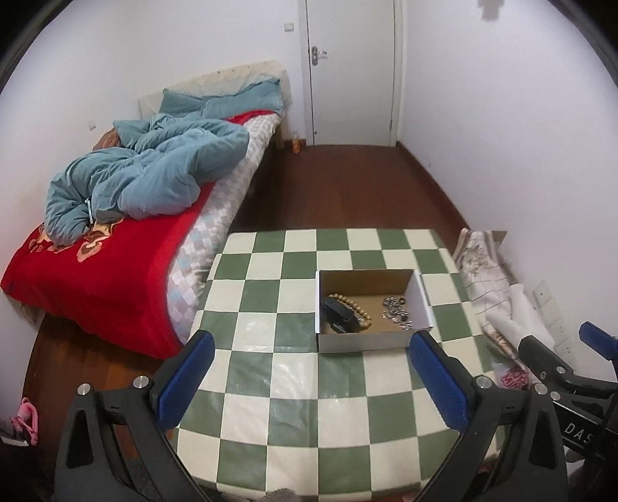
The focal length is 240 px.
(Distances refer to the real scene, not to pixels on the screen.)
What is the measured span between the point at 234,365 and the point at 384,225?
118.4 centimetres

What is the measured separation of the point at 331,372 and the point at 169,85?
2.74 metres

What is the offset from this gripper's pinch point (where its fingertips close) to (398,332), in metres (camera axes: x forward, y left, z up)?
(0.200, -0.132, -0.071)

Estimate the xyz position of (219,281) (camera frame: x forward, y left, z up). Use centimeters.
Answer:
(49.7, 20.4, -4.3)

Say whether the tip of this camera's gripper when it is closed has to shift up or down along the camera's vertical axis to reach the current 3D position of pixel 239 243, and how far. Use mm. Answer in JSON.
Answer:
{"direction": "up", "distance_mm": 83}

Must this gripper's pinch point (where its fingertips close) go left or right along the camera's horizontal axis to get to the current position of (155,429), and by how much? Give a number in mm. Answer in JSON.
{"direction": "left", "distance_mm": 46}

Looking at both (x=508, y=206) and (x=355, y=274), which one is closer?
(x=355, y=274)

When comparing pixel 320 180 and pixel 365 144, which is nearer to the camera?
pixel 320 180

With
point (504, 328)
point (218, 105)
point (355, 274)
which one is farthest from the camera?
point (218, 105)

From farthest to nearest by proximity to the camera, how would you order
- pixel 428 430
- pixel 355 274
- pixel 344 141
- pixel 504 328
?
pixel 344 141, pixel 504 328, pixel 355 274, pixel 428 430

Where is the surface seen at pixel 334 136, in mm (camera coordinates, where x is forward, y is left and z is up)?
(2200, -239, 1298)

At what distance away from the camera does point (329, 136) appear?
7.193 ft

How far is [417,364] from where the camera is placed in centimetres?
10.2

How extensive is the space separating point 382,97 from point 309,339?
7.755 feet

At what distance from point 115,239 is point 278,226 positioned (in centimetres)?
91.9

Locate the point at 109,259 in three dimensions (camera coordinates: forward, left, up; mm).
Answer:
(489, 569, 8)

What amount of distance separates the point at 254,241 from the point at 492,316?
2.665 feet

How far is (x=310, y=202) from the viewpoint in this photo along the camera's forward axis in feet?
4.98

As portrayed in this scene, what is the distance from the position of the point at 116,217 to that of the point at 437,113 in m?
1.98

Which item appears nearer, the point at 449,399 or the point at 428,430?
the point at 449,399

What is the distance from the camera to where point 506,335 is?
21.66 inches

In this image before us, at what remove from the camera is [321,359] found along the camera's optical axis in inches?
14.75

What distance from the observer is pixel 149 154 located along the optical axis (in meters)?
0.74

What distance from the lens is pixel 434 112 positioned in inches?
52.14

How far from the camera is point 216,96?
5.635 feet

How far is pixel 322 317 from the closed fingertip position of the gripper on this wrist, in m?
0.30

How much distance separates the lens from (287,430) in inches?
11.51
